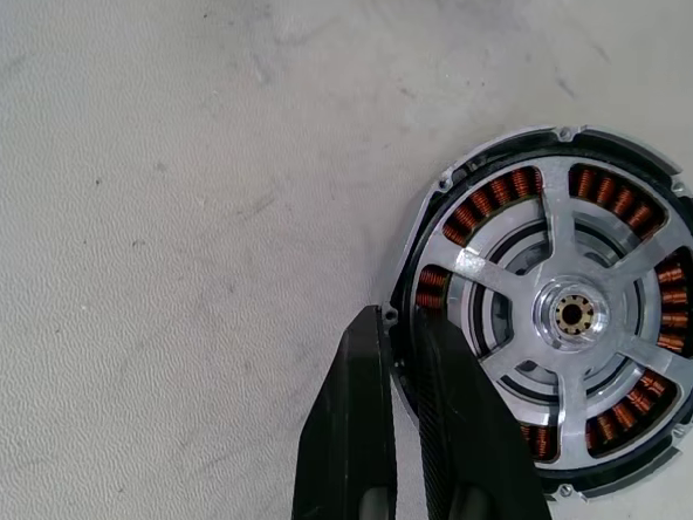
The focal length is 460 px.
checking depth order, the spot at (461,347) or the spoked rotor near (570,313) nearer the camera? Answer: the spot at (461,347)
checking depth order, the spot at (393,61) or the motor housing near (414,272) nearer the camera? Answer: the motor housing near (414,272)
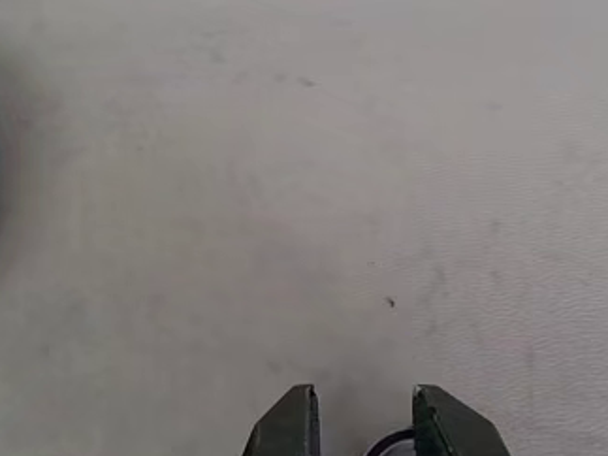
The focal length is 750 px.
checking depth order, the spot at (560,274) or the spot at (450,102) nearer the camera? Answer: the spot at (560,274)
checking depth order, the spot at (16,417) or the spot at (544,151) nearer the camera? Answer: the spot at (16,417)
